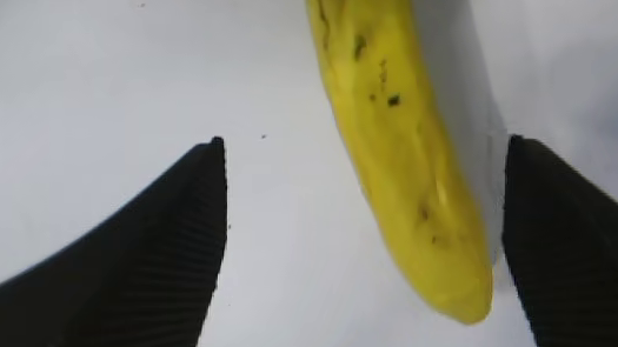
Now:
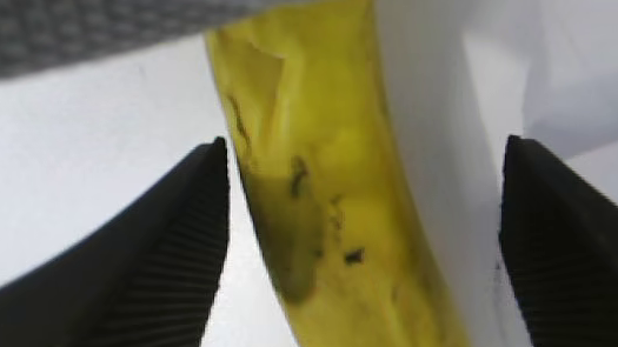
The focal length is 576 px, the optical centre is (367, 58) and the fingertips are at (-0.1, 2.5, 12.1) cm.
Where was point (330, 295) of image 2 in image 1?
[378, 126]
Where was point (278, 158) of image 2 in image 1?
[347, 34]
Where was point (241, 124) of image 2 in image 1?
[323, 12]
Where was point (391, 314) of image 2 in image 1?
[416, 141]
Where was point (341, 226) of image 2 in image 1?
[385, 80]
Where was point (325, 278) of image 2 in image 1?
[374, 114]
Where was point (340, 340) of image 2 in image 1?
[383, 155]
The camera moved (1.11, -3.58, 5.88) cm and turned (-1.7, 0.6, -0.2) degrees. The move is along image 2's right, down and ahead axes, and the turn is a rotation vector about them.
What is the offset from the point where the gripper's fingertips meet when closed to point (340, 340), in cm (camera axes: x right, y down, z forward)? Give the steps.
Same point in image 1: (383, 155)
Lens distortion: small
Corrected for the turn = (383, 155) rotated by (1.7, -0.6, 0.2) degrees = (377, 138)
Parallax in y = 138 - 340 = -202 px
Pixels from centre = 138 - 58 = 80 px
Depth = (focal length × move down - pixels from centre × move ahead) / parallax = (576 × (-3.58) - 80 × 5.88) / (-202) = (-2062.08 - 470.4) / (-202) = -2532.48 / (-202) = 12.5 cm
Right of the camera = (x - centre x) × depth / focal length = (340 - 367) × 12.5 / 576 = -0.6 cm
Down from the camera = (y - centre y) × depth / focal length = (340 - 58) × 12.5 / 576 = 6.1 cm
Offset = (right, down, depth) - fingertips = (-0.6, 6.1, 12.5) - (-0.1, 2.5, 12.1) = (-0.5, 3.6, 0.4) cm
Between the fingers? no
